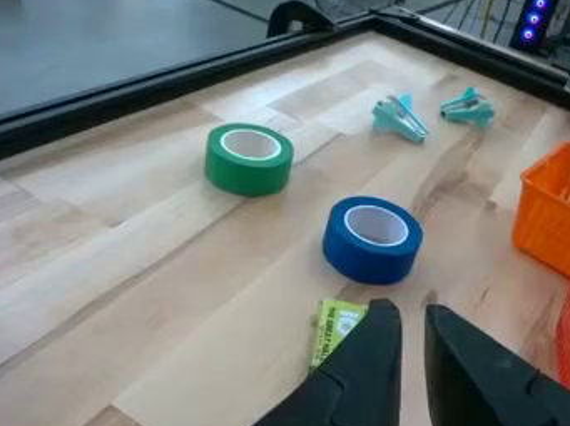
How far is the blue roll at (x=371, y=239) beyond where the jaws currently end, along the gripper axis? Measure in cm. Approx. 23.4 cm.
How far should the hand move laterally to line up with the blue roll at (x=371, y=239)? Measure in cm. 0.6 cm left.
